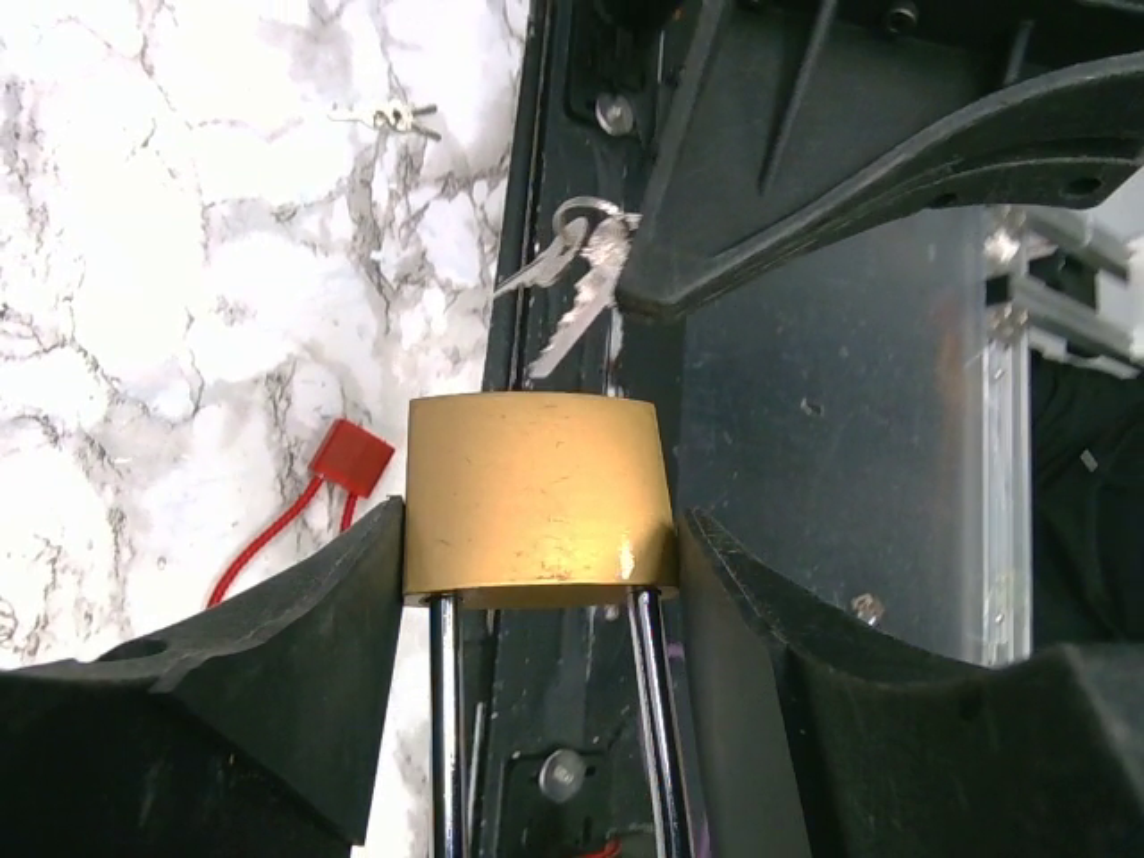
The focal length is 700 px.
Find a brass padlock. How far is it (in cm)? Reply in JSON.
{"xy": [538, 504], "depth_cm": 14.2}
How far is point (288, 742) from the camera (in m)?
0.080
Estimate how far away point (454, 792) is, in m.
0.121
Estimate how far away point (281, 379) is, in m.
0.361
